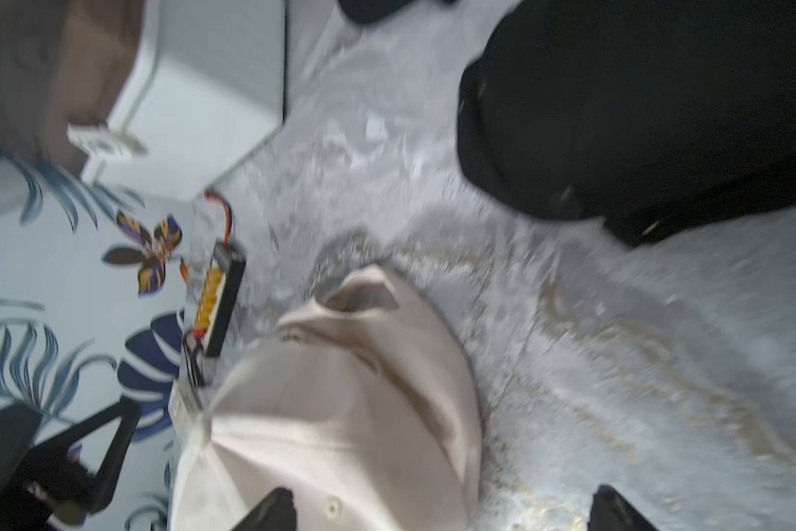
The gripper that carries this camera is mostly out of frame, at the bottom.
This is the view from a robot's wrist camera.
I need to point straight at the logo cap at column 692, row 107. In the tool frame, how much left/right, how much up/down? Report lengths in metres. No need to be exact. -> right: 0.08, up: 0.09
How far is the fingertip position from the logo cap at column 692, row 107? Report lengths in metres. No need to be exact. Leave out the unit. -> 0.14
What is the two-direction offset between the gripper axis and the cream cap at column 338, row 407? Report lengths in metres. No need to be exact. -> left: 0.06, down: 0.04
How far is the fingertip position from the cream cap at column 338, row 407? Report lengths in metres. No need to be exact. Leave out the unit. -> 0.11
